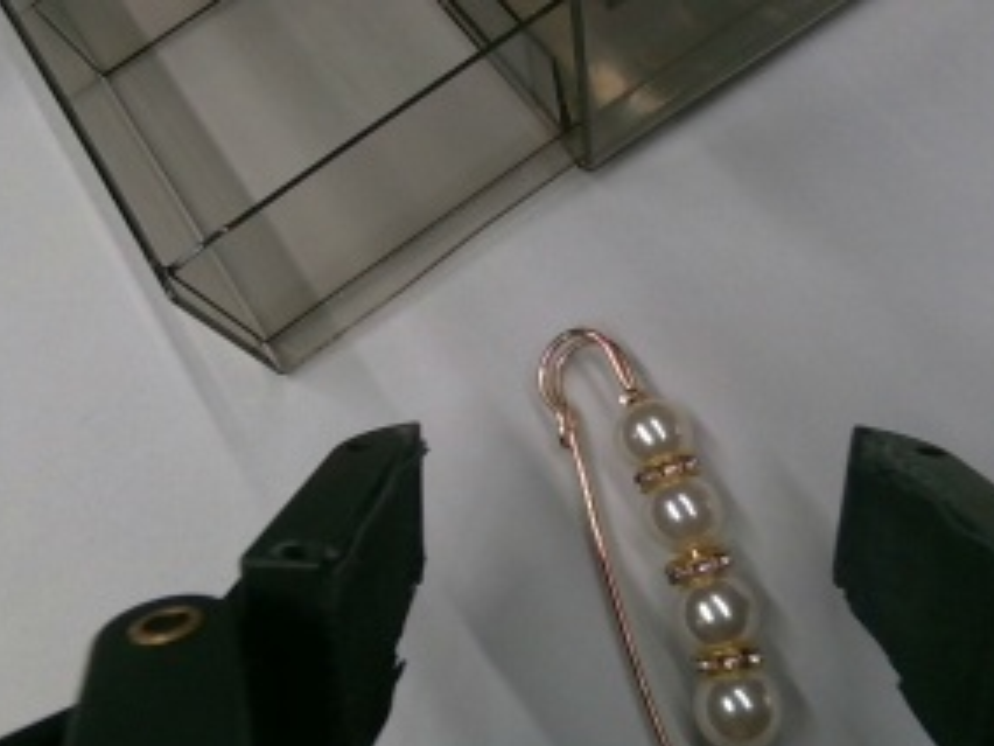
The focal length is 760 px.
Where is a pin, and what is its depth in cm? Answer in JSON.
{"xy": [740, 716], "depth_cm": 10.2}
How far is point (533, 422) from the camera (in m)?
0.122
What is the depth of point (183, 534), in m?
0.122
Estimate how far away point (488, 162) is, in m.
0.126
